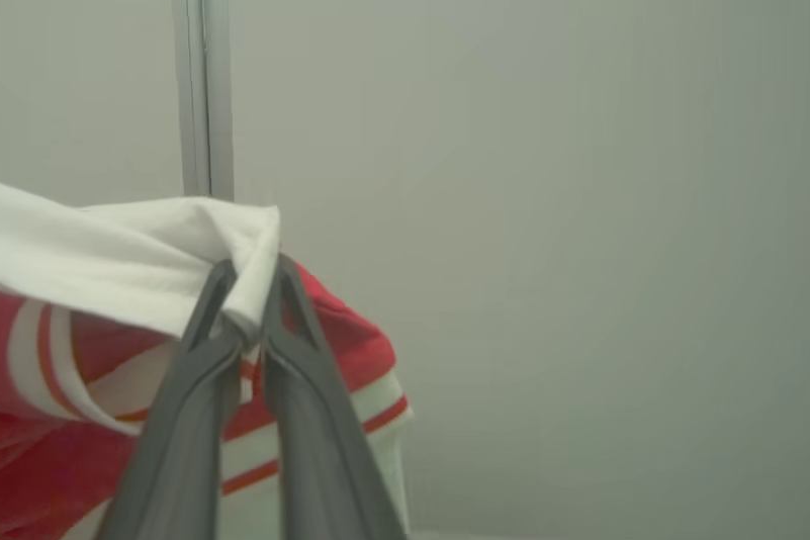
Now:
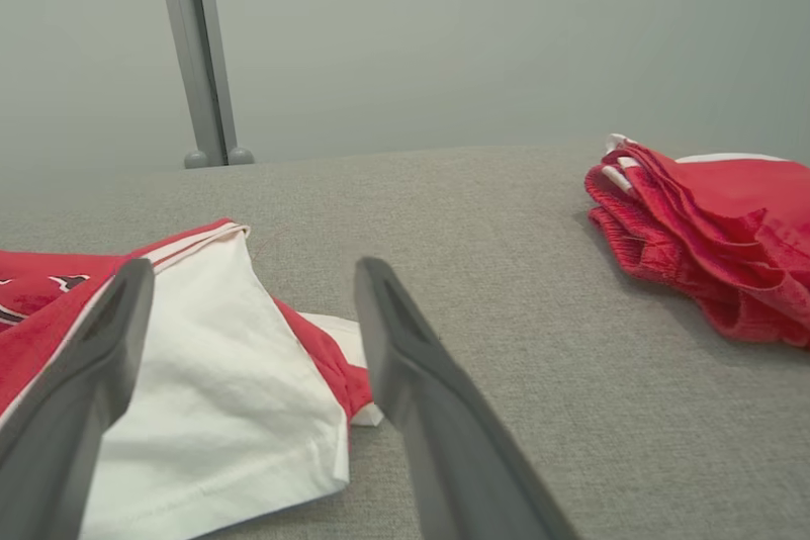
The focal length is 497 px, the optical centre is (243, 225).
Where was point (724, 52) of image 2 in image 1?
[741, 455]
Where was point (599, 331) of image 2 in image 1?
out of view
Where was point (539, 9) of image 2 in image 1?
[542, 391]
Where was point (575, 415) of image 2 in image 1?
out of view
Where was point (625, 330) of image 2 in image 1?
out of view
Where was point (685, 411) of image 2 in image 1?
out of view
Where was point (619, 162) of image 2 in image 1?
out of view
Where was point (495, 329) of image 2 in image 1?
out of view
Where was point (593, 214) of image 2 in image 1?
out of view
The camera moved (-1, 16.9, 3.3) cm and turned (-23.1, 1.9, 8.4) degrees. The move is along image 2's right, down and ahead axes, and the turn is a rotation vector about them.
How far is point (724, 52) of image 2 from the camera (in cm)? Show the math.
In image 1: (741, 455)
Lens distortion: too large to triangulate
Estimated depth ≈ 63.1 cm
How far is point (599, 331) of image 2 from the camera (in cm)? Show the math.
In image 1: out of view, so can't triangulate
Estimated depth ≈ 23.9 cm
